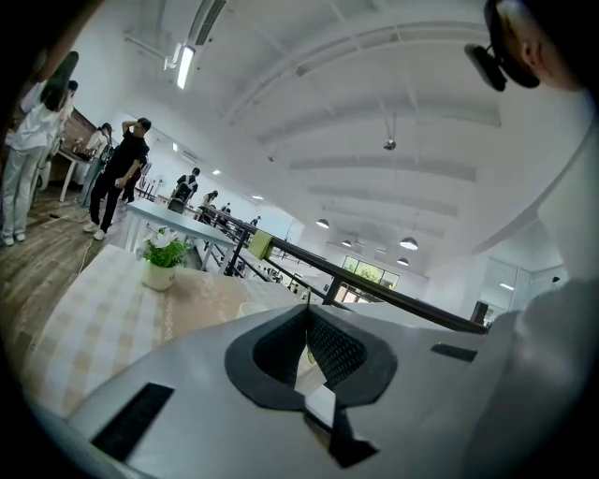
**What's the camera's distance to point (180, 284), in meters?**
Around 0.421 meters.

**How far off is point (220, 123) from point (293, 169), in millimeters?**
Around 2360 millimeters.

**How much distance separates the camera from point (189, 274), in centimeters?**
Around 52.4 centimeters.

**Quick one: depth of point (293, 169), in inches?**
Around 158.0 inches.

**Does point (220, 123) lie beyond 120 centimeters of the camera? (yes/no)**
Yes.

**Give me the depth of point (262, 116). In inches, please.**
Around 94.8 inches.

